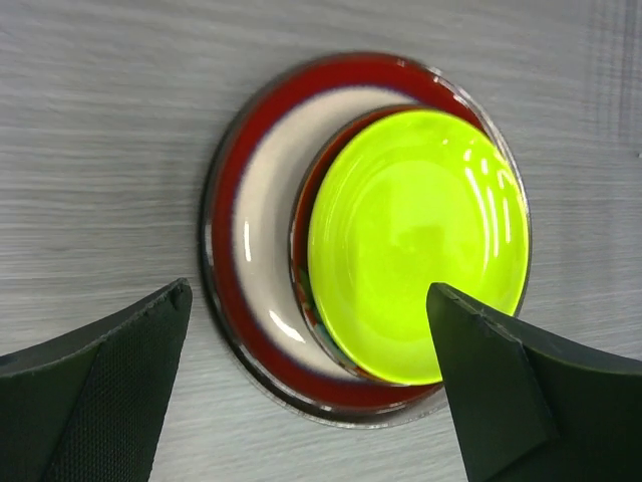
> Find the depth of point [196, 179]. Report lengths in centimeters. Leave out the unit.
22.6
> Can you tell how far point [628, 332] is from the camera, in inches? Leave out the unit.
13.9
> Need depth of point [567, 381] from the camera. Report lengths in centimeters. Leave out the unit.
7.0
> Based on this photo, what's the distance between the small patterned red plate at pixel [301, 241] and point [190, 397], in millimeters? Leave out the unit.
115
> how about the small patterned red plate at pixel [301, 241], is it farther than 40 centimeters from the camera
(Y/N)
N
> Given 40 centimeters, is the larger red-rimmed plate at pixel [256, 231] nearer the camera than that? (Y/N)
Y
